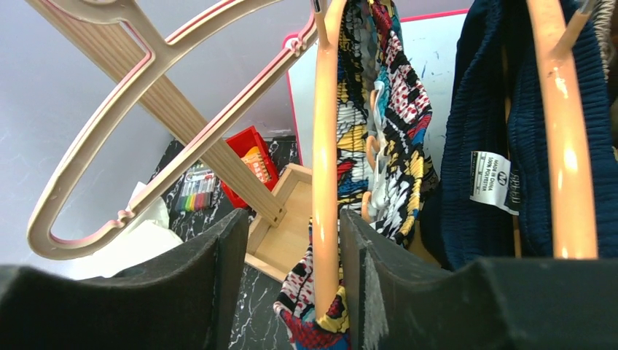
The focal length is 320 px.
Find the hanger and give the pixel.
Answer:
(325,183)

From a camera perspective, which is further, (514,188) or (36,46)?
(36,46)

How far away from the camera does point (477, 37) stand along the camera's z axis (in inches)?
9.35

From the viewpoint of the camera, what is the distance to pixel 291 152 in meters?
0.816

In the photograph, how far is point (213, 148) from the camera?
48.6 cm

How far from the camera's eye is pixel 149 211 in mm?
779

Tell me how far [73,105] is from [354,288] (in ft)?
2.988

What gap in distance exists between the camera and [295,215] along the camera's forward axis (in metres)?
0.698

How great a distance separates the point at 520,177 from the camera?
0.192 metres

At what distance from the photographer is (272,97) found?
0.769 meters

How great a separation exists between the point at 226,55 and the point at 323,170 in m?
0.651

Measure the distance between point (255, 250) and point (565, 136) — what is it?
62.5 cm

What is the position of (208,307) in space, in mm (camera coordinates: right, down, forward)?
(-28, 36, 87)

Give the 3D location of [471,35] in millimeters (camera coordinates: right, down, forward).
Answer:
(126, -111, 243)

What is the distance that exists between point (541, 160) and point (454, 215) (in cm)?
7.2

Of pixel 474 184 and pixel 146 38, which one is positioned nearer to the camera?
pixel 474 184

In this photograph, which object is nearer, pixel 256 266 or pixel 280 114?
pixel 256 266

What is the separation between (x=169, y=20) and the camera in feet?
2.150
